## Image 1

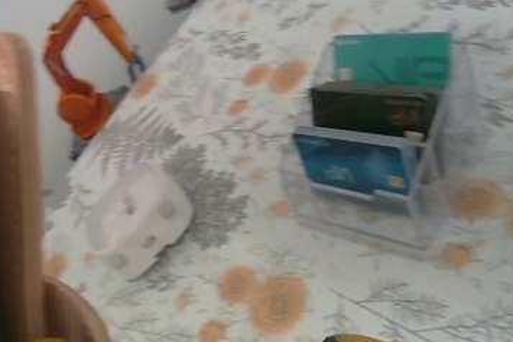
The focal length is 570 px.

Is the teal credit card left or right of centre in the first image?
right
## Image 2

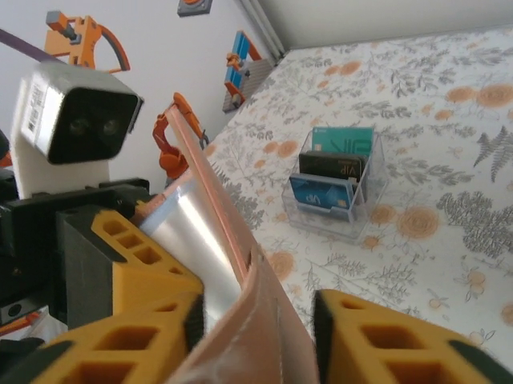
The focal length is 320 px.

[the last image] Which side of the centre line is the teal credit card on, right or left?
right
